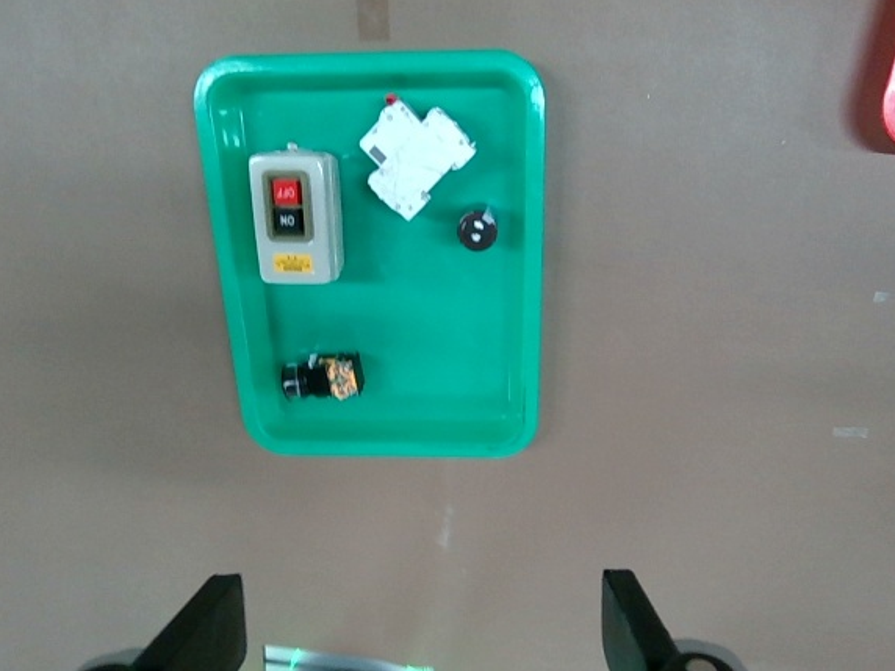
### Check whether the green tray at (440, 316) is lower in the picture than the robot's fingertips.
no

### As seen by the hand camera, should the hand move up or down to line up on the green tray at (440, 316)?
up

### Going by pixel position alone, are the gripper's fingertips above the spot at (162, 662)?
yes

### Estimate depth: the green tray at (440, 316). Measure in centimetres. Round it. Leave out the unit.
52

